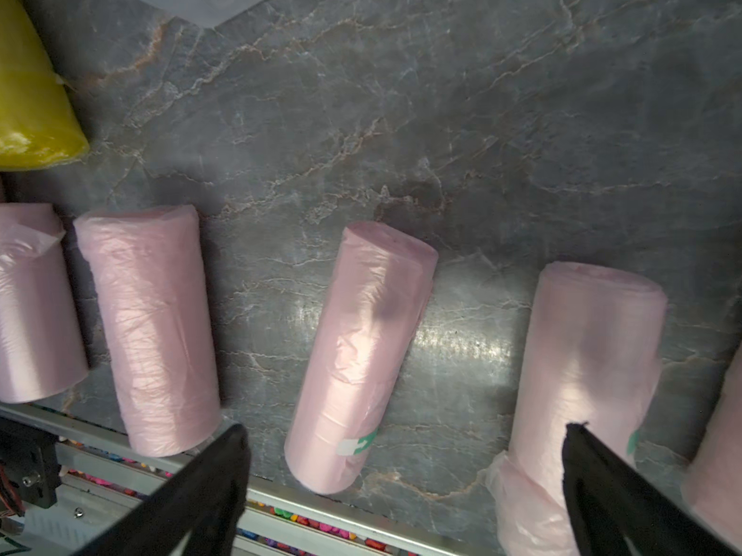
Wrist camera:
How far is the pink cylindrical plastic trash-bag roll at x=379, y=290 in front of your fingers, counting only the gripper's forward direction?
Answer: Approximately 5.9 cm.
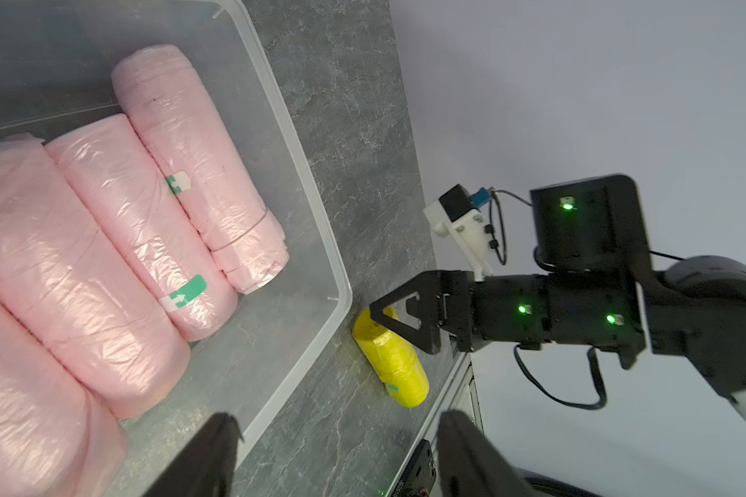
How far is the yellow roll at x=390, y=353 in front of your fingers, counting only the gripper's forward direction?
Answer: Approximately 22.2 cm.
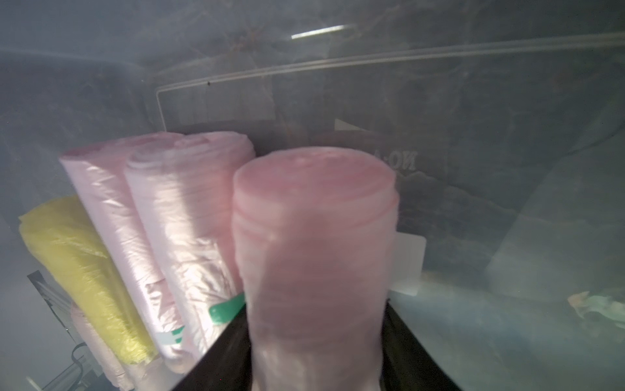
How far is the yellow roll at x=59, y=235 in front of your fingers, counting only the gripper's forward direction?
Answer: Approximately 5.7 cm.
